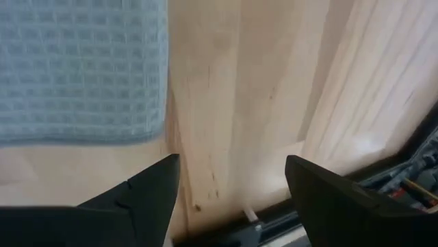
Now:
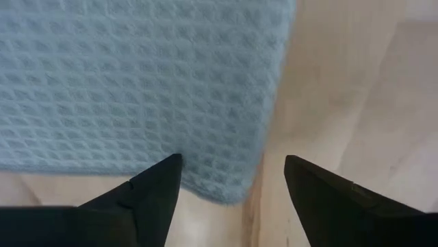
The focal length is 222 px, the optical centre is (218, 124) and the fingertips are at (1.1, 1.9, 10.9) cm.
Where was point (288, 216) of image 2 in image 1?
[209, 151]
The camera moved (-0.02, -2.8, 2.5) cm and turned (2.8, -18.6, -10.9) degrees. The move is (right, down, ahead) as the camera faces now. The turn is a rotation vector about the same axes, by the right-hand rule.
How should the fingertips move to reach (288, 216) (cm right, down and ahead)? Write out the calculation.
Same point in image 1: (209, 151)
Lens distortion: small
Corrected for the turn = (209, 151) rotated by (-2.8, 18.6, 10.9) degrees = (276, 168)
Parallax in y = 168 - 216 = -48 px
Pixels from centre = 168 - 124 = 44 px
Depth = (focal length * move down - pixels from centre * move ahead) / parallax = (222 * (-2.8) - 44 * 2.5) / (-48) = (-621.6 - 110) / (-48) = -731.6 / (-48) = 15.2 cm
Right of the camera = (x - centre x) * depth / focal length = (288 - 218) * 15.2 / 222 = 4.8 cm
Down from the camera = (y - centre y) * depth / focal length = (216 - 124) * 15.2 / 222 = 6.3 cm
Offset = (right, down, depth) - fingertips = (4.8, 6.3, 15.2) - (1.1, 1.9, 10.9) = (3.7, 4.4, 4.3) cm
Between the fingers? no
